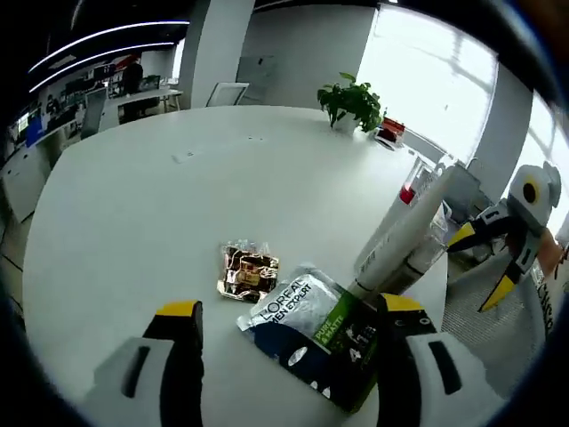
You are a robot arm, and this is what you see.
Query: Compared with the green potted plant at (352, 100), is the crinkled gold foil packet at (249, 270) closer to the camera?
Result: Yes.
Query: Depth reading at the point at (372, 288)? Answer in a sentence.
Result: The point at (372, 288) is at a depth of 17.6 cm.
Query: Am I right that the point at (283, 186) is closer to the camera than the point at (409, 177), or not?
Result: No.
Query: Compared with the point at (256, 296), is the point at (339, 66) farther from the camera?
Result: Yes.
